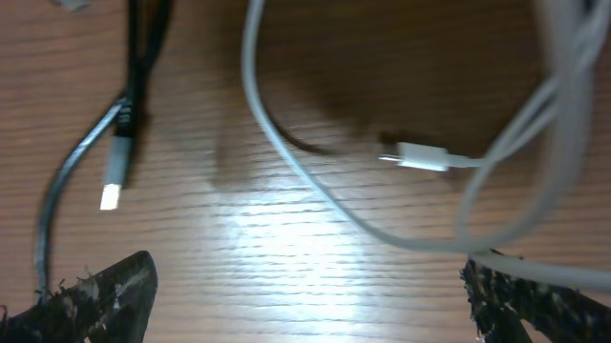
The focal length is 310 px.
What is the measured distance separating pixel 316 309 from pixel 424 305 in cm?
4.9

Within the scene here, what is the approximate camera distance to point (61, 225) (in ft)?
0.467

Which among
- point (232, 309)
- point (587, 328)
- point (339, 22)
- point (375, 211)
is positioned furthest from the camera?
point (232, 309)

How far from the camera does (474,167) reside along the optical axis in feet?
0.389

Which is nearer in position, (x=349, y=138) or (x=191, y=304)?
(x=349, y=138)

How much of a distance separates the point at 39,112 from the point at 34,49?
0.025 metres

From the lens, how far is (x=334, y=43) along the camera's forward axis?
0.109m

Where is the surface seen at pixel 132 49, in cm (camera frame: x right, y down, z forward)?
(-6.3, -4.5, 11.4)

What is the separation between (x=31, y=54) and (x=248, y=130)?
0.089 m

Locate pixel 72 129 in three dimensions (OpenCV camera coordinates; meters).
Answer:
(-0.096, -0.017, 0.127)

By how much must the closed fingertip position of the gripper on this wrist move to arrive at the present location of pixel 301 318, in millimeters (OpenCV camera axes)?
(-1, 36, 52)

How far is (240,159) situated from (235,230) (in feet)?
0.106

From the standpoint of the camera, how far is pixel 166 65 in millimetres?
116

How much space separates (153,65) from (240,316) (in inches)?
4.69

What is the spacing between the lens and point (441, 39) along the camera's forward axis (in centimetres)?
10.6

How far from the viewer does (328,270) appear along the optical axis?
13.8cm

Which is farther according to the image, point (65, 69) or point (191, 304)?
point (191, 304)

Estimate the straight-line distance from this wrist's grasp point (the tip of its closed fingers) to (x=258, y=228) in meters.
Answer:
0.045

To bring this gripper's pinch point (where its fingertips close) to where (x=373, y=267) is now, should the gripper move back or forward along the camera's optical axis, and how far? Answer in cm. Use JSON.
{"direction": "forward", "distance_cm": 4.1}

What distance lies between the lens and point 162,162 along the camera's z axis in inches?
5.05

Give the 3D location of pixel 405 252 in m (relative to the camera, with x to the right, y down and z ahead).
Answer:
(0.044, 0.036, 0.132)

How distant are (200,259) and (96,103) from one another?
79mm

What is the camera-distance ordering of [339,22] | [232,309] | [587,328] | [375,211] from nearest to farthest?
1. [587,328]
2. [339,22]
3. [375,211]
4. [232,309]

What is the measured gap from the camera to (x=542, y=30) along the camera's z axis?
0.103 m

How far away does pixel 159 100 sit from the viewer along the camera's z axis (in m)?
0.120

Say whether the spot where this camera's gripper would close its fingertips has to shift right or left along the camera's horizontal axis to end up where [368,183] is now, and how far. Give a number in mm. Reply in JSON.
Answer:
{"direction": "right", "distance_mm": 26}

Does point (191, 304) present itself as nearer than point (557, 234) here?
No
